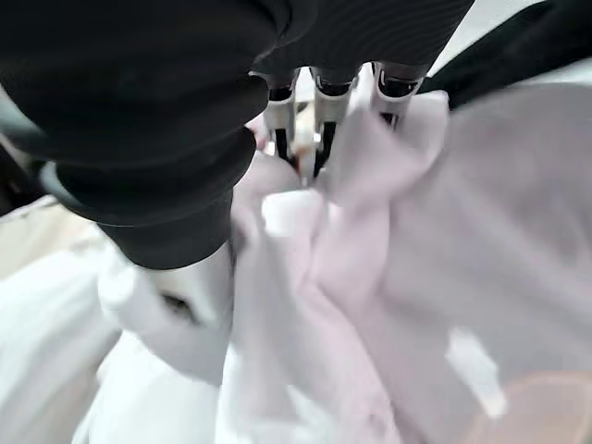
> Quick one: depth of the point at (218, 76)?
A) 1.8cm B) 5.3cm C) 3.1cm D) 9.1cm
B
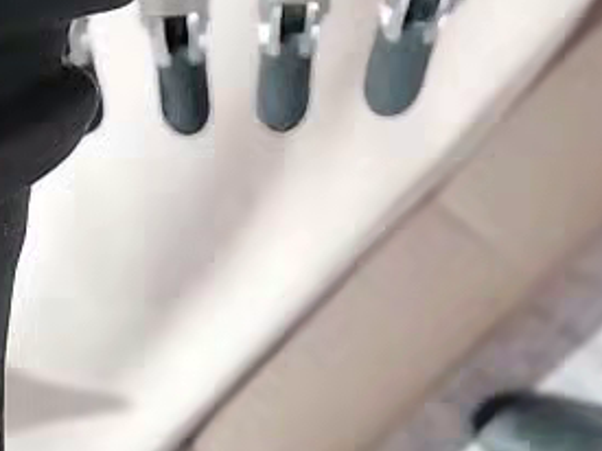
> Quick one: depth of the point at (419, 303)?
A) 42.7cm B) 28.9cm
A
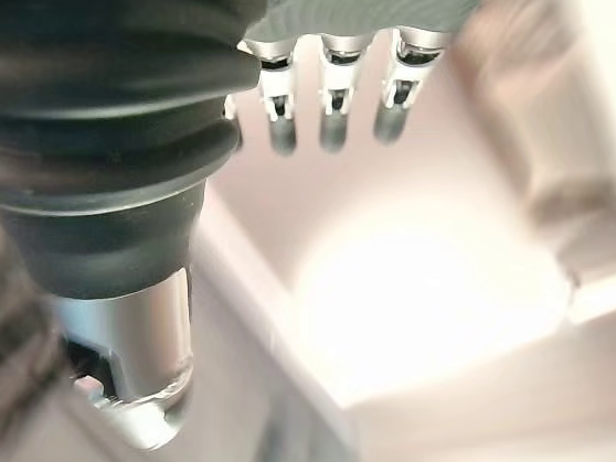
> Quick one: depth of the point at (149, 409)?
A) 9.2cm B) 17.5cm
B
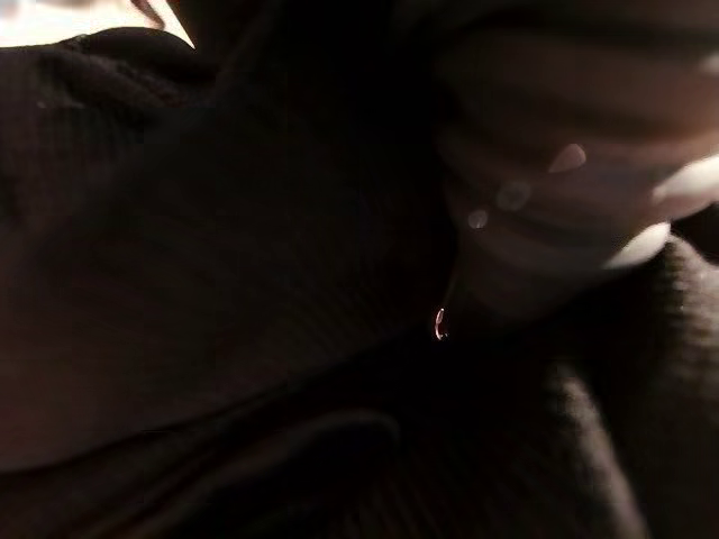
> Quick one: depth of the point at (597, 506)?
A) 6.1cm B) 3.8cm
A
